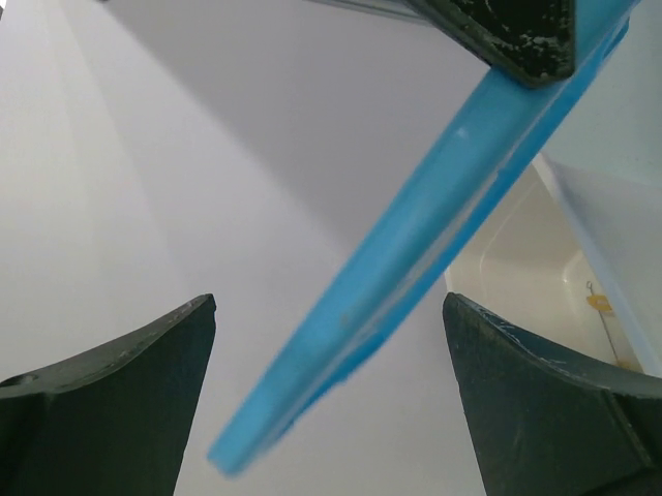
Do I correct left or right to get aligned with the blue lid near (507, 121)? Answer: right
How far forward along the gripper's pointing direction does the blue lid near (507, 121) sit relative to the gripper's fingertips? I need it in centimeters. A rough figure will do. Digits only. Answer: 3
